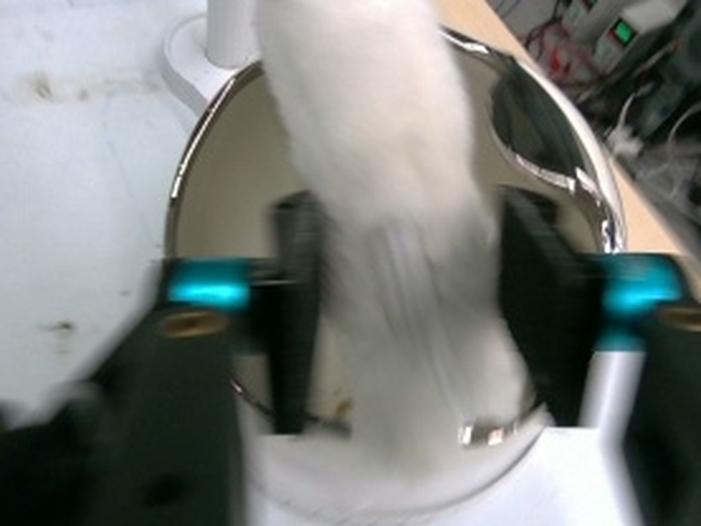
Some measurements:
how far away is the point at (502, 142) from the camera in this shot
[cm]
16.8
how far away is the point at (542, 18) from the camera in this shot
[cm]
159.3
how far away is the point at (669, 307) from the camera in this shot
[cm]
7.6
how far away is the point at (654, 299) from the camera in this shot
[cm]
7.8
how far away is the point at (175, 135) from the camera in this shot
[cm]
25.7
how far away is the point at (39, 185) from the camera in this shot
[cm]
22.9
